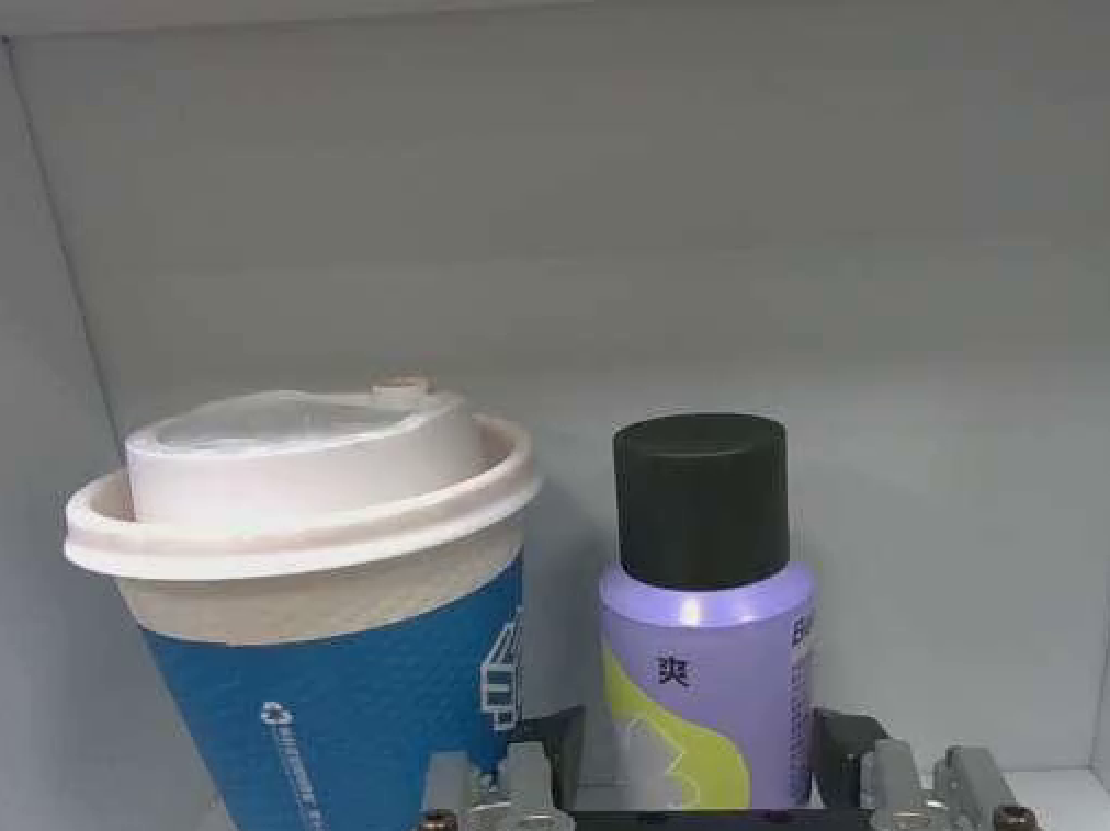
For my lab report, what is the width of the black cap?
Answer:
0.033m
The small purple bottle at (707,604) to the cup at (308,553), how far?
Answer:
0.072m
